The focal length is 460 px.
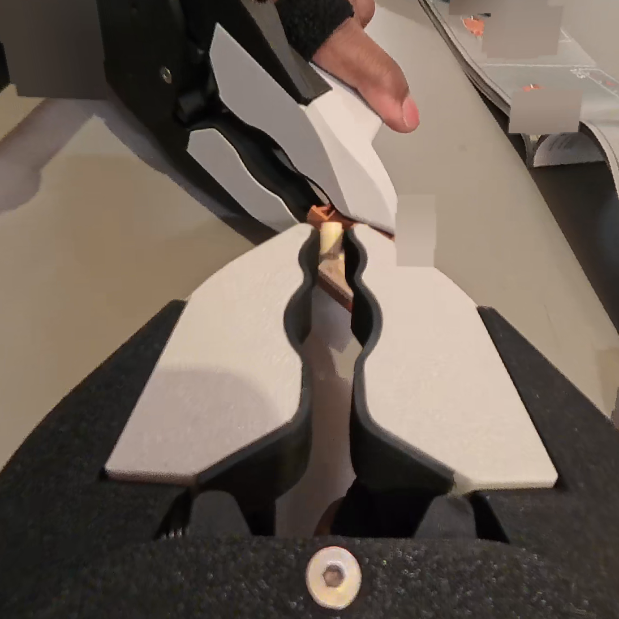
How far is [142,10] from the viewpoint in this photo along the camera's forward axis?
0.496 ft

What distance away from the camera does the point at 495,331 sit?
0.09 m

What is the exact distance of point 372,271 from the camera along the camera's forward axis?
0.346 feet

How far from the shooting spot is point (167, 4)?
142 mm

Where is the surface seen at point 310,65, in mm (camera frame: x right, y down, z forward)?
(1, -82, 144)

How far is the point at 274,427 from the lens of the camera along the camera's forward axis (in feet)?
0.24

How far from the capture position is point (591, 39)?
37.0 cm

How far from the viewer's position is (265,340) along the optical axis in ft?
0.29

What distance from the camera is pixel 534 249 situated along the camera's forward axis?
24.5 centimetres

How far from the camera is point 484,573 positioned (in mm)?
53
